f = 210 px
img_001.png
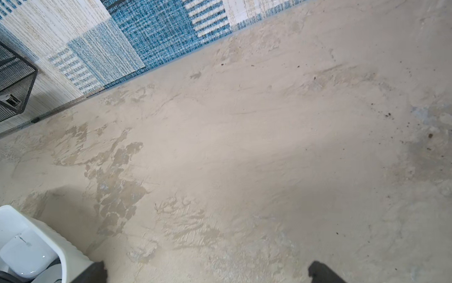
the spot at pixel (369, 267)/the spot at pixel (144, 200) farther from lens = the spot at pixel (144, 200)
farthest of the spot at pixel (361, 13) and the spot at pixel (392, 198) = the spot at pixel (361, 13)
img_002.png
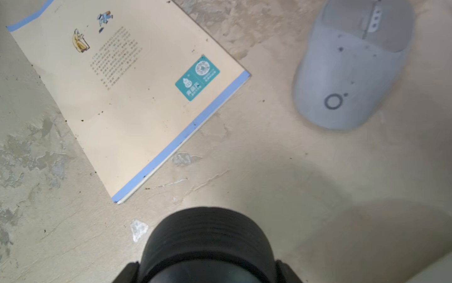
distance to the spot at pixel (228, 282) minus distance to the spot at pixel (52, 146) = -146 mm
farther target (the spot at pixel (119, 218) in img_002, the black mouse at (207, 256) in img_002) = the spot at pixel (119, 218) in img_002
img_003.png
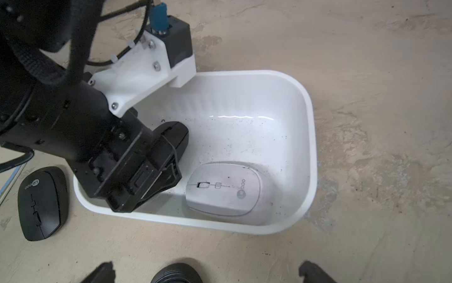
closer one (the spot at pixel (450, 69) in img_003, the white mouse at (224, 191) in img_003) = the white mouse at (224, 191) in img_003
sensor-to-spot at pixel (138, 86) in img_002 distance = 210 mm
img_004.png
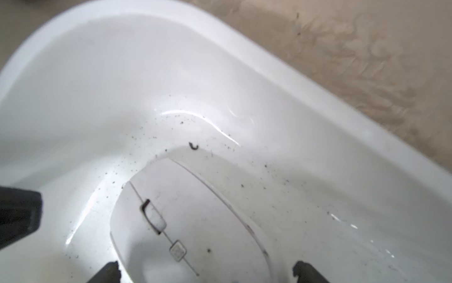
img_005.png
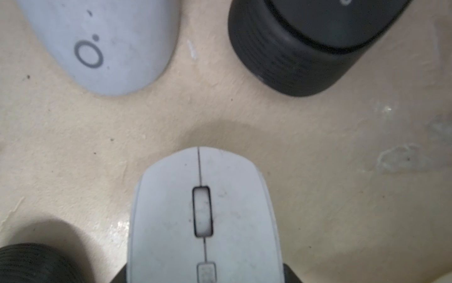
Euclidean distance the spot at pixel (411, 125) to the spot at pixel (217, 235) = 109 mm
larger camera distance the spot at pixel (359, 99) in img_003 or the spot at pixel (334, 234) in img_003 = the spot at pixel (359, 99) in img_003
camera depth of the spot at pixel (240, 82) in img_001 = 352 mm
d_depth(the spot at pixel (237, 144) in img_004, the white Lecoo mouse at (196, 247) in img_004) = 32 mm
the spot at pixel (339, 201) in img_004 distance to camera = 121 mm
